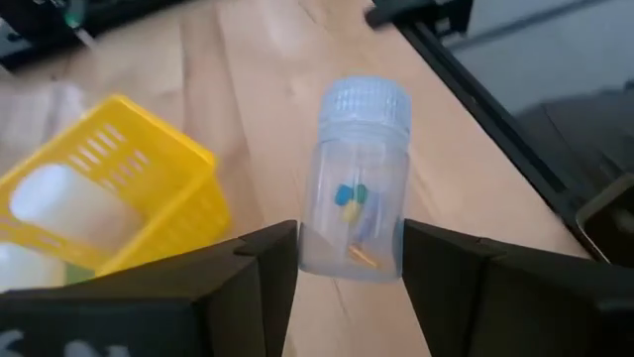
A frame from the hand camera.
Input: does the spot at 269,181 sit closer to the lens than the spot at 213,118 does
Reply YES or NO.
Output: YES
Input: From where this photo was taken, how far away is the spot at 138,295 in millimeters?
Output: 40
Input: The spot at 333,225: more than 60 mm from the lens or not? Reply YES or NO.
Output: YES
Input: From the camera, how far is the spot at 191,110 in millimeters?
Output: 269
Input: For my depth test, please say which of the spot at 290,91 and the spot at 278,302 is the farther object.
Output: spot at 290,91
